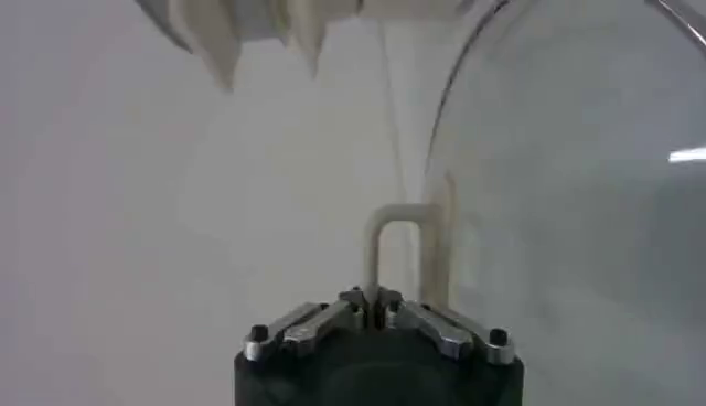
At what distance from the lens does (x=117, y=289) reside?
57.5 centimetres

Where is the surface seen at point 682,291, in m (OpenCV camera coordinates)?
(0.133, 0.034, 0.147)

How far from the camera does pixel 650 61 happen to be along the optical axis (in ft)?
0.469

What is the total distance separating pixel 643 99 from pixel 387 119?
0.448 m

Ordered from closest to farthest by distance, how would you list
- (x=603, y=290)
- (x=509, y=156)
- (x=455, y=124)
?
(x=603, y=290), (x=509, y=156), (x=455, y=124)

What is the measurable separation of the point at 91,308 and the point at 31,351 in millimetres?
112

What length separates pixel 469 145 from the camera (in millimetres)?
306

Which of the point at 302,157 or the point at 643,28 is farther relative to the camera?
the point at 302,157

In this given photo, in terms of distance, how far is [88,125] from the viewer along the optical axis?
56.9 centimetres

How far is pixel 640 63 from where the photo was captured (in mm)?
147

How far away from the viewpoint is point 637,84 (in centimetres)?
15.0

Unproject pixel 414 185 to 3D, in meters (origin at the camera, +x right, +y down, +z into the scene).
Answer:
(0.086, -0.031, 0.521)

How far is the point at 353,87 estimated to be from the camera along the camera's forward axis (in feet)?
1.902

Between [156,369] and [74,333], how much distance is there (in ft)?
0.459

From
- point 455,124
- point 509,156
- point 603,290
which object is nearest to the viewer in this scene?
point 603,290

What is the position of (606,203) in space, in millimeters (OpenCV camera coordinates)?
(122, -2, 174)

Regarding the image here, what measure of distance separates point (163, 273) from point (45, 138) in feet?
0.918

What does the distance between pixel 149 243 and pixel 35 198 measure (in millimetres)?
189

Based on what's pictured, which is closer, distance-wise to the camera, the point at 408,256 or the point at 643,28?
the point at 643,28

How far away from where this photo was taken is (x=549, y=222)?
21.6cm

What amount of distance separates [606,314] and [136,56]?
2.219 ft

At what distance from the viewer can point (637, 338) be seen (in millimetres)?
173
